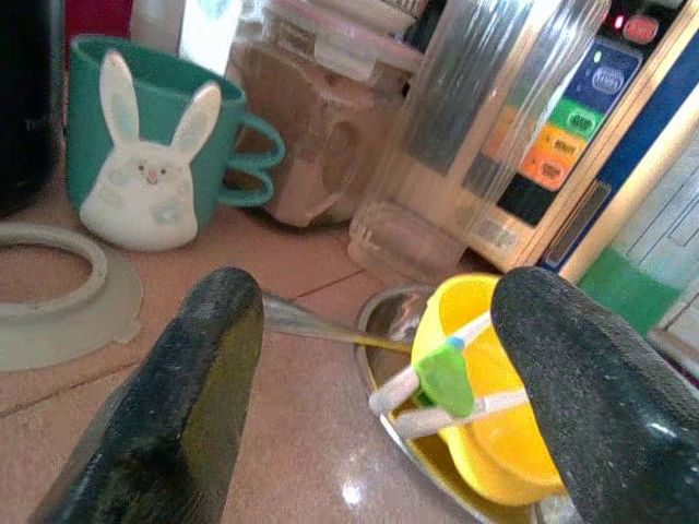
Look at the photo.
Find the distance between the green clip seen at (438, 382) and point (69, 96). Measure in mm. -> 207mm or so.
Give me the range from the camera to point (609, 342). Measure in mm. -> About 70mm from the camera.
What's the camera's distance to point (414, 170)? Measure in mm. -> 295mm.
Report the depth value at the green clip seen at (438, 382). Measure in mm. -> Its depth is about 159mm.
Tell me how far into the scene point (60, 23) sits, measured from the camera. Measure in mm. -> I'd say 215mm.
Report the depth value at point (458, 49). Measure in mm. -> Close to 259mm.
